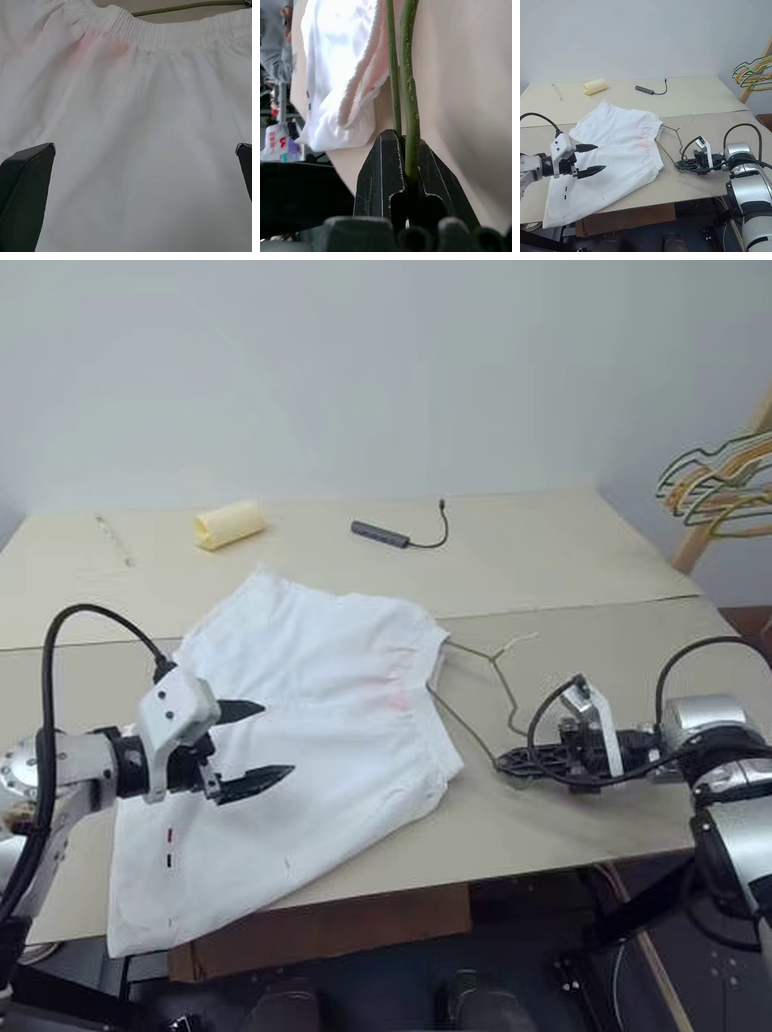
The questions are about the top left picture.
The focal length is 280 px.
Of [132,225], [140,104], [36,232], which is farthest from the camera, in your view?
[140,104]

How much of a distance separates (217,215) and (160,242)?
38mm

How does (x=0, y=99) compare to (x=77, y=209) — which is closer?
(x=77, y=209)

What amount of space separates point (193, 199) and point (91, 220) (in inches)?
2.59

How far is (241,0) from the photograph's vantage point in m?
0.314

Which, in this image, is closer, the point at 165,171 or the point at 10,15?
the point at 165,171

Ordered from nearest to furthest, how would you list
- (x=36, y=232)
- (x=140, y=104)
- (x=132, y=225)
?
(x=36, y=232), (x=132, y=225), (x=140, y=104)

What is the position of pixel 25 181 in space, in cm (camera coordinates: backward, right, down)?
(-7.2, -2.7, 1.5)

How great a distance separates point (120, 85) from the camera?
0.242m

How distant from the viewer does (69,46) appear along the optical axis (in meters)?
0.272

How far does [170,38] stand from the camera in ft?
0.868

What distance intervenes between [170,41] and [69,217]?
181 millimetres

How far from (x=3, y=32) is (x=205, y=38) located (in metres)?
0.195

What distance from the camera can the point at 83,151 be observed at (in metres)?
0.206

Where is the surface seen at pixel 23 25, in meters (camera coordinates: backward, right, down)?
(-0.282, -0.103, -0.101)

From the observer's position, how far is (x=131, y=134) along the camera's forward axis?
21.2 cm

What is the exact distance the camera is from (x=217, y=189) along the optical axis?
0.175 meters

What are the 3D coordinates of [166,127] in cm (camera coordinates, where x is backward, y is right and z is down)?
(-21.2, 3.1, 0.1)

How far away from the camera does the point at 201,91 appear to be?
0.230m

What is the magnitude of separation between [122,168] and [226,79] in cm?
11.0

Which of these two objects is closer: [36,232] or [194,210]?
[36,232]

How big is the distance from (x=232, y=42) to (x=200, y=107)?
6.4 cm

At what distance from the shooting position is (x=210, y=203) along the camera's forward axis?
170 millimetres
